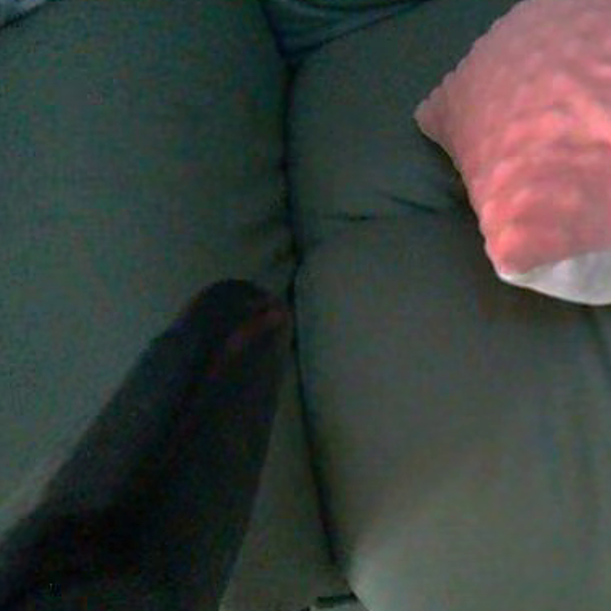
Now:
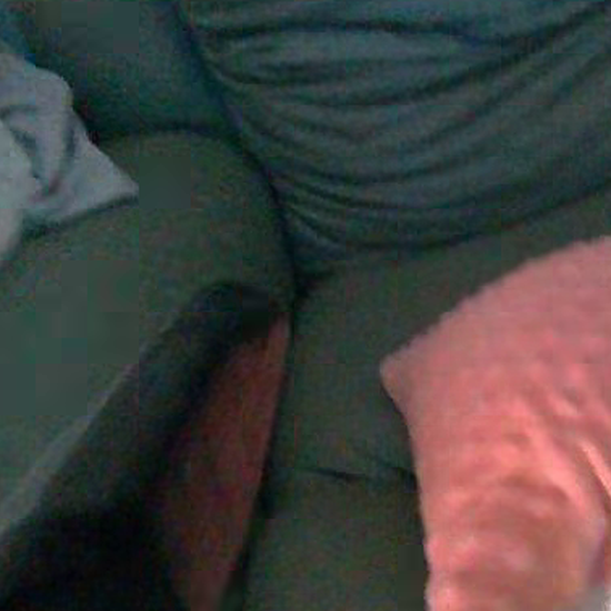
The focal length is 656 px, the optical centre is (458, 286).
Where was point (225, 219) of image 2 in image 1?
out of view
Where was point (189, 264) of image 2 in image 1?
[179, 36]
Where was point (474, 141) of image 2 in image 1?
out of view
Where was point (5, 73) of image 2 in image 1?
out of view
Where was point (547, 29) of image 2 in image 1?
out of view
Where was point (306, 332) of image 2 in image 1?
[308, 101]
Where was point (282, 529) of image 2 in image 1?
[326, 267]
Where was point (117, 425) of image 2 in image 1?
on the gripper
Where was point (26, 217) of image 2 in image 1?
out of view
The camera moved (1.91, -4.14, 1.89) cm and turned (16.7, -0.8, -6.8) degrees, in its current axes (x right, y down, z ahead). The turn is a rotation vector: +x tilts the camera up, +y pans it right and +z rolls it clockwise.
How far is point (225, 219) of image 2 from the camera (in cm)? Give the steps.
Match in image 1: out of view, so can't triangulate
Estimated depth: about 52.3 cm
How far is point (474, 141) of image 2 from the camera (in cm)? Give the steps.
Match in image 1: out of view, so can't triangulate
Estimated depth: about 55.0 cm
